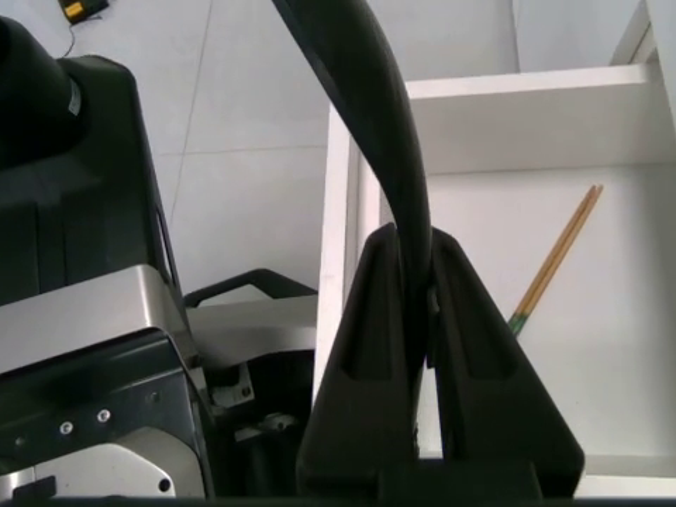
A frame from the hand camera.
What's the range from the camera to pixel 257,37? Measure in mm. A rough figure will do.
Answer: 1175 mm
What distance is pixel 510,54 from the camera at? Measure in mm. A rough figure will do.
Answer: 927 mm
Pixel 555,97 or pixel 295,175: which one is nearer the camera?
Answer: pixel 555,97
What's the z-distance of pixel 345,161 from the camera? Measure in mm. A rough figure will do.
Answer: 337 mm
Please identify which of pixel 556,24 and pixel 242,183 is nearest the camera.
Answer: pixel 556,24
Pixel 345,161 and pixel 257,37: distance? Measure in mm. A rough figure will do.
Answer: 990 mm
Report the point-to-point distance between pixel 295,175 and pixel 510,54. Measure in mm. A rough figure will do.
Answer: 528 mm
